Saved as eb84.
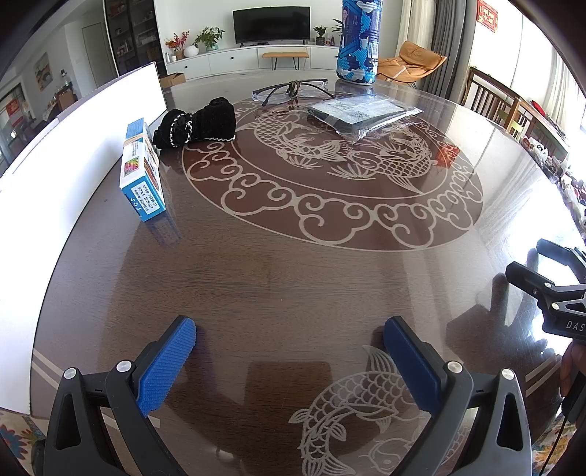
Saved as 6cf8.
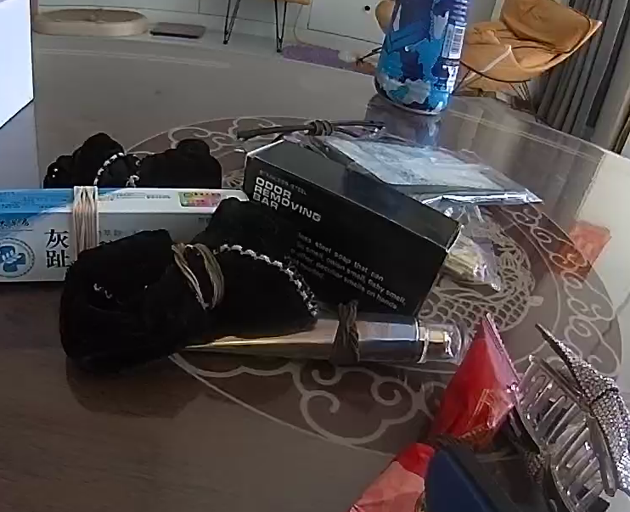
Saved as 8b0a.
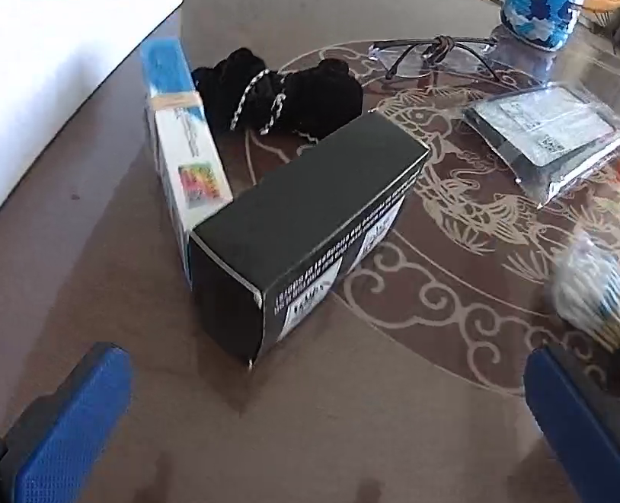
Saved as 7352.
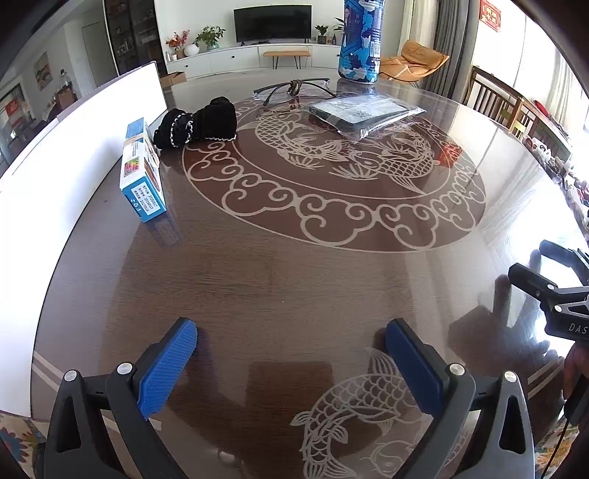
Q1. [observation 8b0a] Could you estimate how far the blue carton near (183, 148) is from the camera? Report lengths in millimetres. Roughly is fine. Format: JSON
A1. {"estimate_mm": 186}

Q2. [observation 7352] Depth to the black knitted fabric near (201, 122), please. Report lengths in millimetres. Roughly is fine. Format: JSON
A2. {"estimate_mm": 191}

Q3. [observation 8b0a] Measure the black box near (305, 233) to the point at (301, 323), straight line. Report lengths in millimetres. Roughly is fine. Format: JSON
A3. {"estimate_mm": 58}

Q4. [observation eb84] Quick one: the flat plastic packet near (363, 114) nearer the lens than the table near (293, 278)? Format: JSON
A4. {"estimate": false}

